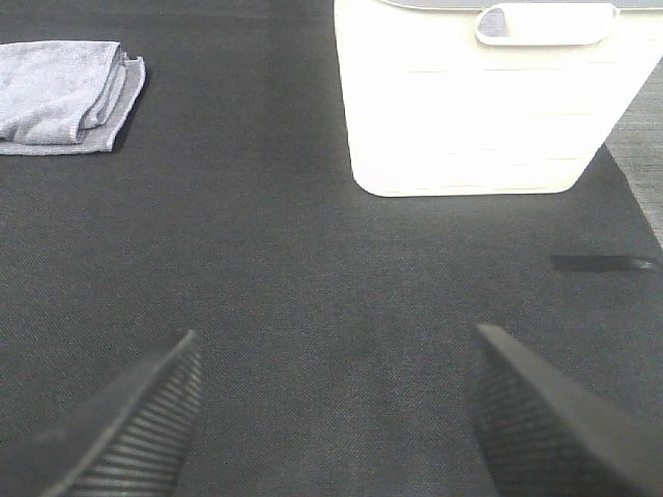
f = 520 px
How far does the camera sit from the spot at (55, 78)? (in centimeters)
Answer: About 55.0 centimeters.
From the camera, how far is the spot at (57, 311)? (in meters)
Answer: About 0.395 meters.
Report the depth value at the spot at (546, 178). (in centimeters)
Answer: About 46.0 centimeters.
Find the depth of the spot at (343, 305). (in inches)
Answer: About 16.0 inches.
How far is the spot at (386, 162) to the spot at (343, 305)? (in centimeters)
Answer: About 12.7 centimeters.
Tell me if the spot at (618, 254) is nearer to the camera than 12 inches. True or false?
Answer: False.
